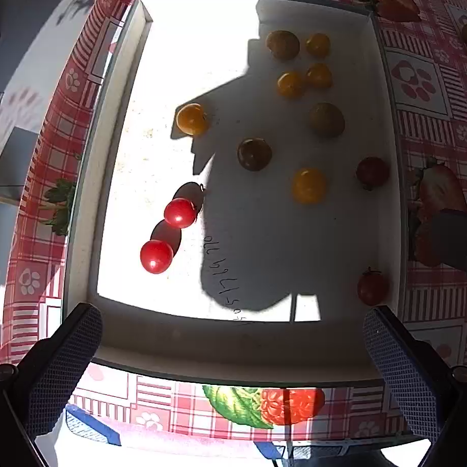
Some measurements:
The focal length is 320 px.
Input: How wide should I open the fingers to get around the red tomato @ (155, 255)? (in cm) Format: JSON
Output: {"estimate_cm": 2.0}
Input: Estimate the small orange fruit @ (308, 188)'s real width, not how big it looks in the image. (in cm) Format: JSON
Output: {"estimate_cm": 2.3}
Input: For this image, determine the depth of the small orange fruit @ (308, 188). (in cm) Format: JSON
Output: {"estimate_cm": 19.6}
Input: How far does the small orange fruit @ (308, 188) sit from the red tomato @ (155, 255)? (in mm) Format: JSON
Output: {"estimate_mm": 104}
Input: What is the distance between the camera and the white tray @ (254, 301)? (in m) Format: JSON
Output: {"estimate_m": 0.197}
